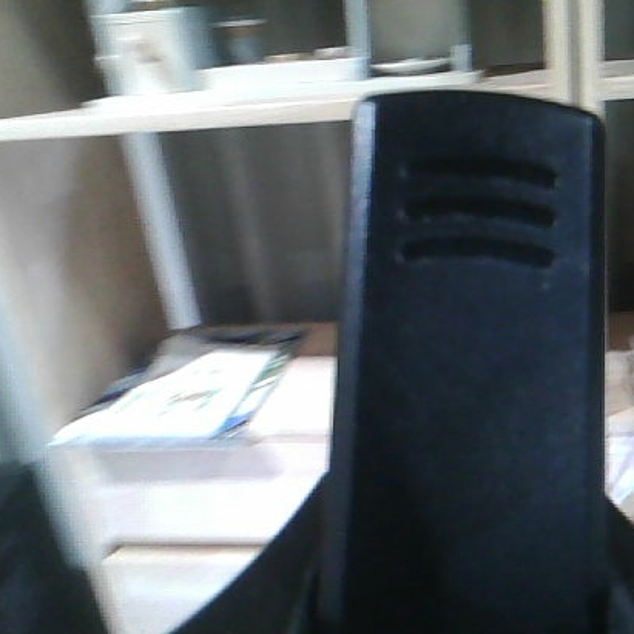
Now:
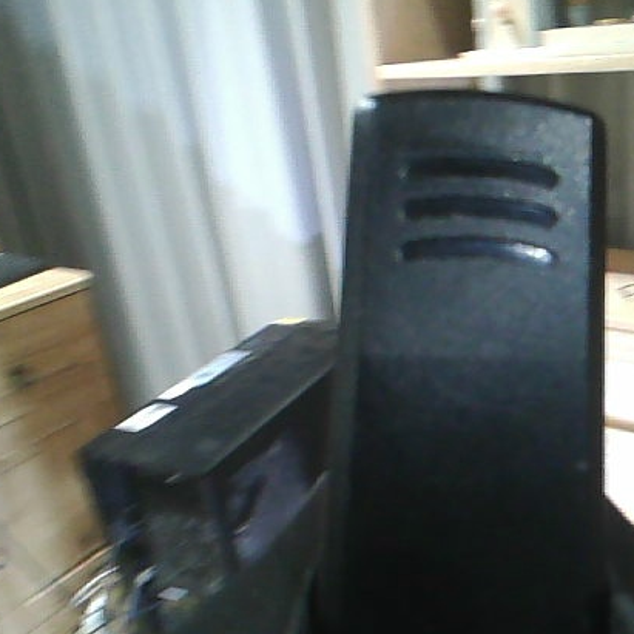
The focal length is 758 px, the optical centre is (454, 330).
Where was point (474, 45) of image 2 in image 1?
[106, 90]
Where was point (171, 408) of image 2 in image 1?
out of view
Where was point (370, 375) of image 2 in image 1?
moved
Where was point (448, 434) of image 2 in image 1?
moved
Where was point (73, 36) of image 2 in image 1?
out of view
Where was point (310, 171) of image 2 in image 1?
out of view
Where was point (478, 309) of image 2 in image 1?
moved
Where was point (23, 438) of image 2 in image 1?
out of view
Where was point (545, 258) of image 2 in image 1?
moved
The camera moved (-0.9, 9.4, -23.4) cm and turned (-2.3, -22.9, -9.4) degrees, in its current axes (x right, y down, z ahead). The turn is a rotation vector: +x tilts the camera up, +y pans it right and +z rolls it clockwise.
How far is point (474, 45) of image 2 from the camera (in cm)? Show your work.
Match in image 1: (106, 90)
Lens distortion: small
Corrected for the turn = (106, 90) rotated by (2.3, 22.9, 9.4) degrees = (469, 51)
Disparity in y = 51 - 45 = 6 px, too small to triangulate
Depth ≈ 124.8 cm
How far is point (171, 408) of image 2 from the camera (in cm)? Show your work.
Match in image 1: out of view, so can't triangulate
Depth ≈ 130.8 cm
